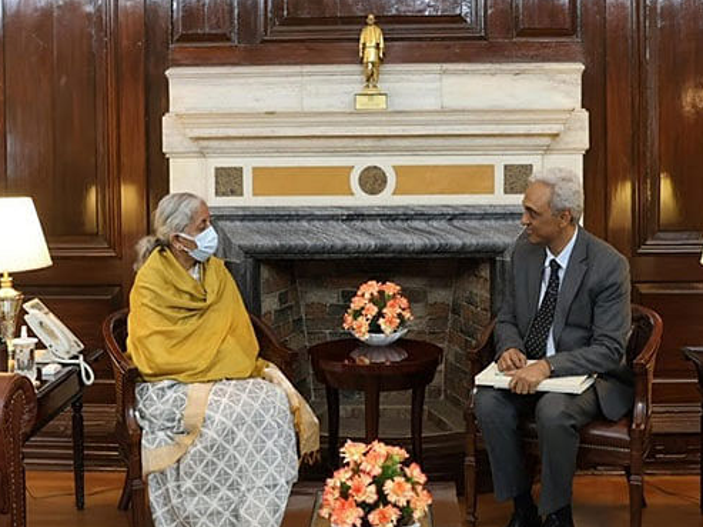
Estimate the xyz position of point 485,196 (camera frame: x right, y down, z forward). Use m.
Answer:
(0.60, -0.30, 5.01)

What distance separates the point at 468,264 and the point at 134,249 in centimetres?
156

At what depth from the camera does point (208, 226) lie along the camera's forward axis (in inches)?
173

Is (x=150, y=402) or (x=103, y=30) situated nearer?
(x=150, y=402)

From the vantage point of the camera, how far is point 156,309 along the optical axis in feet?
13.9

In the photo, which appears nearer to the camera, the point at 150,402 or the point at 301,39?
the point at 150,402

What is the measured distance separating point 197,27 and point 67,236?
3.76 feet

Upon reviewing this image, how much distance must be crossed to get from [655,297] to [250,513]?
2.22 meters

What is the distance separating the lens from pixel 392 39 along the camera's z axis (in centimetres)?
503

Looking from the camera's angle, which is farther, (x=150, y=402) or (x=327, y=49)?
(x=327, y=49)

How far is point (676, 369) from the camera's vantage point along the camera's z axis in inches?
202

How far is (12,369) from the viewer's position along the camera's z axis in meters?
4.17

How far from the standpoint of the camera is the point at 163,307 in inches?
167

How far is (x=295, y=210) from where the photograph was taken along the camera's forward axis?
505 centimetres

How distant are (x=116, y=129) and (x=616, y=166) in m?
2.30

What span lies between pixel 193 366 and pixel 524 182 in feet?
5.76

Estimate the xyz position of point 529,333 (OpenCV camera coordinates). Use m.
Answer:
(0.70, 0.27, 4.36)

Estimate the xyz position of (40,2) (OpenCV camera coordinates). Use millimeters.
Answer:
(-1429, -1199, 5170)

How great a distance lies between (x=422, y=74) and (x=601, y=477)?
2.02 metres

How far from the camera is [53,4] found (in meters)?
5.17

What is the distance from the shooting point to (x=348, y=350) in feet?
15.3
